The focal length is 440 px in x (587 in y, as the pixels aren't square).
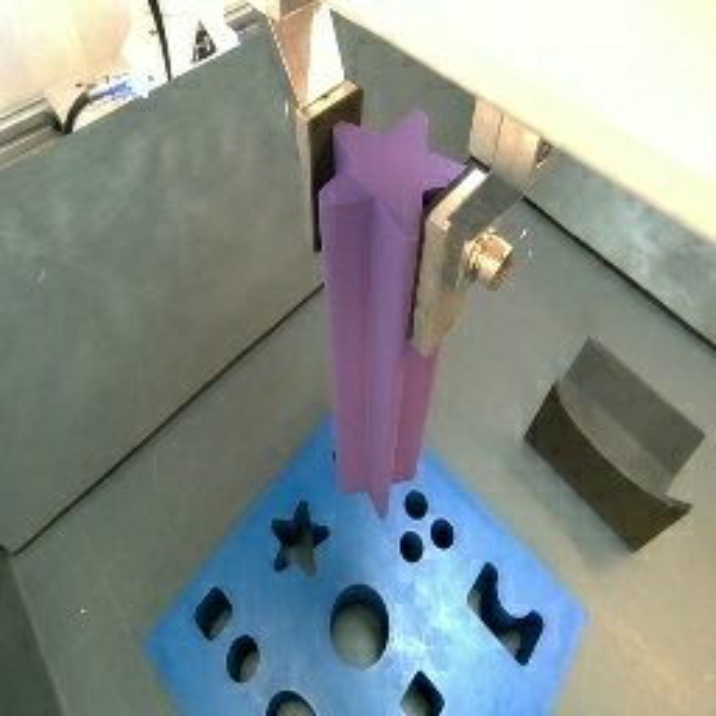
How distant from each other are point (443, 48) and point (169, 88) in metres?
0.407

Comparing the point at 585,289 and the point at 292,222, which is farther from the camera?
the point at 585,289

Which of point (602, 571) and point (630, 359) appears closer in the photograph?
point (602, 571)

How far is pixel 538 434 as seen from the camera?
419 mm

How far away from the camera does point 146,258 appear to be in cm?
40.8

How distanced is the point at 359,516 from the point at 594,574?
212mm

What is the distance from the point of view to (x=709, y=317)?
50.4 centimetres

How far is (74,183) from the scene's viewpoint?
1.223 ft

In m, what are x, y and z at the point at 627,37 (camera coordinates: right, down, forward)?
(0.041, -0.036, 0.064)

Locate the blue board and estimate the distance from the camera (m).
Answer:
[267,661], 0.299 m

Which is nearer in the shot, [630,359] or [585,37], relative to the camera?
[585,37]

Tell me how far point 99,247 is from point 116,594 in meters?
0.225

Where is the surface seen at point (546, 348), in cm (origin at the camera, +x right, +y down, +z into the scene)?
(21.9, -1.1, 48.4)

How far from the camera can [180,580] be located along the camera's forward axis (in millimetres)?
368

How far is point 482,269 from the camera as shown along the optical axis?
0.388ft

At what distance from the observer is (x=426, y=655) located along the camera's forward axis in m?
0.302

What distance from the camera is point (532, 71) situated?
6.9 centimetres

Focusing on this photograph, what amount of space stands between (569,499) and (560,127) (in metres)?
0.397
